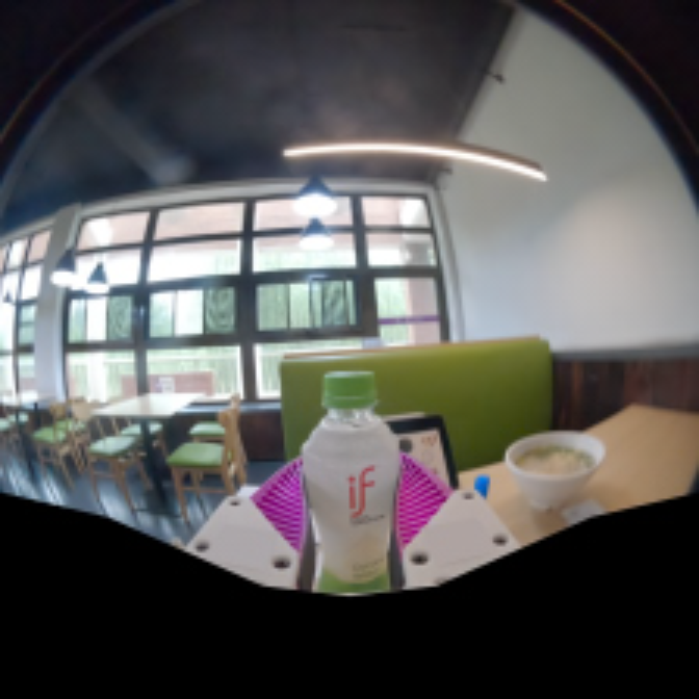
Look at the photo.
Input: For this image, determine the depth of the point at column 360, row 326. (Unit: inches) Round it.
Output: The point at column 360, row 326 sits about 120 inches away.
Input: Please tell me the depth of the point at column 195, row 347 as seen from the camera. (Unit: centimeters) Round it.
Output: Close to 271 centimeters.
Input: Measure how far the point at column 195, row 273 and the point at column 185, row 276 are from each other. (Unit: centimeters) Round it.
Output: They're about 12 centimeters apart.
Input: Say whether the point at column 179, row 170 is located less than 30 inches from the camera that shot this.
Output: no
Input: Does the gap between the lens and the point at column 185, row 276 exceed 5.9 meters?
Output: no
